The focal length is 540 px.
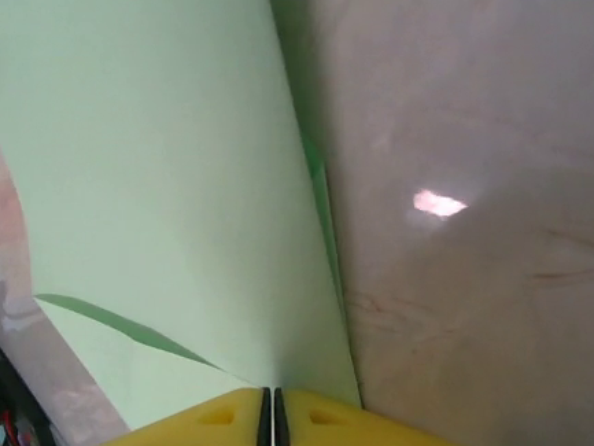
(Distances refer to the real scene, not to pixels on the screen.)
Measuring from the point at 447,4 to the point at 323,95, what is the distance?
0.019 meters

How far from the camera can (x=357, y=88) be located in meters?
0.061

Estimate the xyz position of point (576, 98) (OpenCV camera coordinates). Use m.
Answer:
(0.023, -0.010, 0.045)

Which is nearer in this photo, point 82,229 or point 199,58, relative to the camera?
point 199,58

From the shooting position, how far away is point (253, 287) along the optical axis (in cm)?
8.3

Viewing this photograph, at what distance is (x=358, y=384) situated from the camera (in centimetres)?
8.1

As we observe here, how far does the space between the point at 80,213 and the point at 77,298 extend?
1.28 inches

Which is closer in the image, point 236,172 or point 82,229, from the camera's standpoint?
point 236,172

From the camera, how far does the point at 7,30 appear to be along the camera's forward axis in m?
0.106

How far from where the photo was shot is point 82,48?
0.090m

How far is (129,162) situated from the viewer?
0.094m

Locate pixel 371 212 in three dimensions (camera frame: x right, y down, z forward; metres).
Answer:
(0.009, -0.001, 0.066)

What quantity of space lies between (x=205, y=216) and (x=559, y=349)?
0.169 ft

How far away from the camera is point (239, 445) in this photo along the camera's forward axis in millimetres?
69

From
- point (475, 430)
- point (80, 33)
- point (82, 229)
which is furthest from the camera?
point (82, 229)

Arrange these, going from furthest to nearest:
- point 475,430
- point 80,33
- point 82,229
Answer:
point 82,229 → point 80,33 → point 475,430

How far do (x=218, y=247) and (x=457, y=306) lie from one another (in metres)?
0.039

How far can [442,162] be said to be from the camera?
2.22 inches

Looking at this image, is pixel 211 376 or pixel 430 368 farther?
pixel 211 376

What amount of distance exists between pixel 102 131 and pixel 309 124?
0.047m

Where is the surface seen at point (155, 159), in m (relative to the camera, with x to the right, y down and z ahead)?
(-0.023, -0.010, 0.088)

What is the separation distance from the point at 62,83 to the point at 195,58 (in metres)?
0.043

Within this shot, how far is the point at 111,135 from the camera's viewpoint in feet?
0.312
